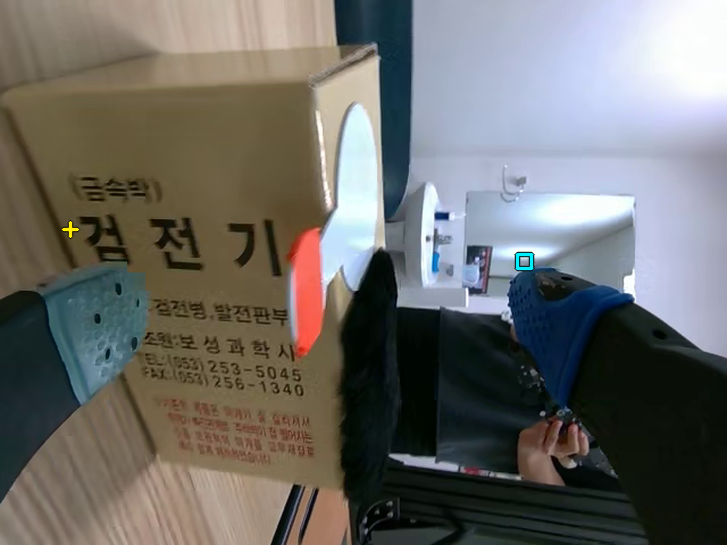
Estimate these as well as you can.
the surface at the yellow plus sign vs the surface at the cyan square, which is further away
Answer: surface at the cyan square
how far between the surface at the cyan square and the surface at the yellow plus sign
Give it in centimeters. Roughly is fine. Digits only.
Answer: 290
